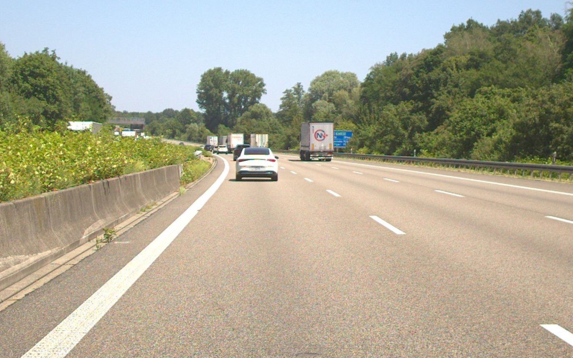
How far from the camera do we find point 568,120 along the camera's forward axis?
77.0 meters

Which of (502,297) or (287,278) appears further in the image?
(287,278)

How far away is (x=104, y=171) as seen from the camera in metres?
24.0

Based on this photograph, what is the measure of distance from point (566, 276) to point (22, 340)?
24.9 ft

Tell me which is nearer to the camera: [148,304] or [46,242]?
[148,304]

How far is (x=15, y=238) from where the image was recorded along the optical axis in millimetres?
15377

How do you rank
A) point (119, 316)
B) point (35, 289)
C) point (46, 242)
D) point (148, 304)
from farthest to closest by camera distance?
1. point (46, 242)
2. point (35, 289)
3. point (148, 304)
4. point (119, 316)

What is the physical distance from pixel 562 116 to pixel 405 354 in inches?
2775

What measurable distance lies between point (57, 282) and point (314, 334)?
5.11 m

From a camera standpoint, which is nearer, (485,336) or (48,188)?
(485,336)

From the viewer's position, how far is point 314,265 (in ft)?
57.9

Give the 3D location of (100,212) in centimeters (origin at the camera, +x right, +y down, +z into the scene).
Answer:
(-312, 57, 2304)

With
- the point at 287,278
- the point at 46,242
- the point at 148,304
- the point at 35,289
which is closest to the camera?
the point at 148,304

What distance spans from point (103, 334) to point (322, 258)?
784 centimetres

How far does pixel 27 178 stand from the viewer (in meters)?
16.8

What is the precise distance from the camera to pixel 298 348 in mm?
10425

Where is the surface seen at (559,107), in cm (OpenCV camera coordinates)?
(1590, -414, 7982)

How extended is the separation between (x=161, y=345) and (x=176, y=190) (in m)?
29.8

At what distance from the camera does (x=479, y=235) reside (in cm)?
2371

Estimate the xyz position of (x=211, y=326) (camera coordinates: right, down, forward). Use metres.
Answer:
(-0.64, 1.25, 11.73)

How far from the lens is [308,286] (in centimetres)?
1504

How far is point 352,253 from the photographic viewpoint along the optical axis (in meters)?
19.7

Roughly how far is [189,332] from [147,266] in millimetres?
6072
